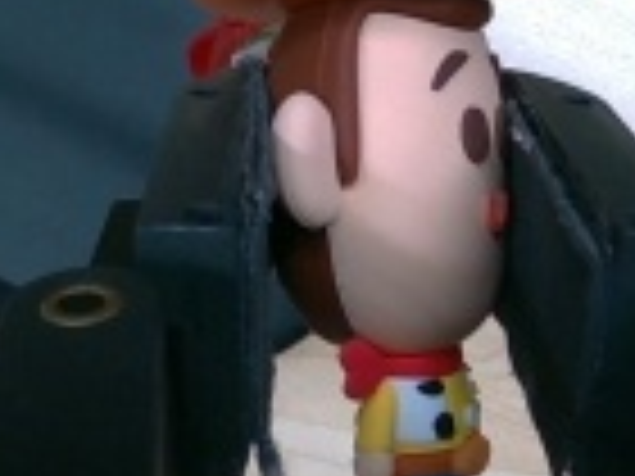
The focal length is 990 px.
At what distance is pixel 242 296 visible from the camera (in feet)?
0.26

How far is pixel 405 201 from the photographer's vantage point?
92mm

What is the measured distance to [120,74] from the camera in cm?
30.6

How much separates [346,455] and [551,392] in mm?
232

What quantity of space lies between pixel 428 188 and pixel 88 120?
232mm

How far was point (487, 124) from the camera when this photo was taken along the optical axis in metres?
0.10

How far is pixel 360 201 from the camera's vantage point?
92mm

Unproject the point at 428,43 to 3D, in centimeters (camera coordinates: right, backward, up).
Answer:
(1.0, -9.2, 1.8)

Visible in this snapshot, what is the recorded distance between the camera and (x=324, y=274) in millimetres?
96

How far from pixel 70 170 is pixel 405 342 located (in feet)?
0.75

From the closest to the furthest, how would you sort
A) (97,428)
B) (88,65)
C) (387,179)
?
(97,428) → (387,179) → (88,65)

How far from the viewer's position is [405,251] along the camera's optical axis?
0.304 feet

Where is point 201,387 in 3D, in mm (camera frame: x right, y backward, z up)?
(-9, -81, -12)

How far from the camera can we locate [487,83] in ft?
0.31

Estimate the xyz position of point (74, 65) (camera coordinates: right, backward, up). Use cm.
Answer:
(-7.7, -30.6, 5.4)

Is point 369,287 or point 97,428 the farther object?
point 369,287

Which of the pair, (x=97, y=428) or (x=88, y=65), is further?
(x=88, y=65)

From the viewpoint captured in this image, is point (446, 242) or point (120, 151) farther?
point (120, 151)

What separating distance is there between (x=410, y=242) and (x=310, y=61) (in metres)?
0.02

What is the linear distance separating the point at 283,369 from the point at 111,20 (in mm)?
122

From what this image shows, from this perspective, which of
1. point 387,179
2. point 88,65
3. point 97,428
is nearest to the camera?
point 97,428

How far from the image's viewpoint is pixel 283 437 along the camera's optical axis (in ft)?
1.02

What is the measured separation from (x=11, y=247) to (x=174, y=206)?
0.799 feet
